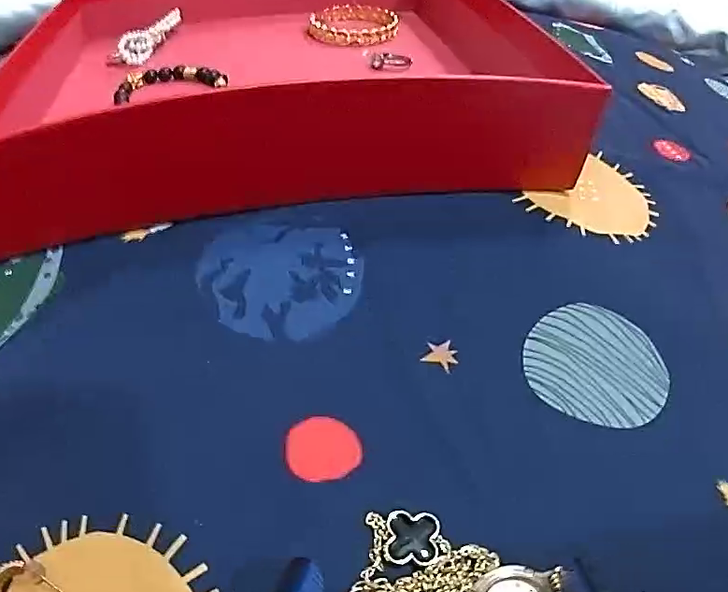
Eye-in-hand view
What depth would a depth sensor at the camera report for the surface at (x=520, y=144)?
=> 8.1 inches.
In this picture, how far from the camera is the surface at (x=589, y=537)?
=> 5.0 inches.
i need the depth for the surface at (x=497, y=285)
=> 7.3 inches.
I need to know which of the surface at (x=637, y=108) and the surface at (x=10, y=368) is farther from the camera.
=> The surface at (x=637, y=108).
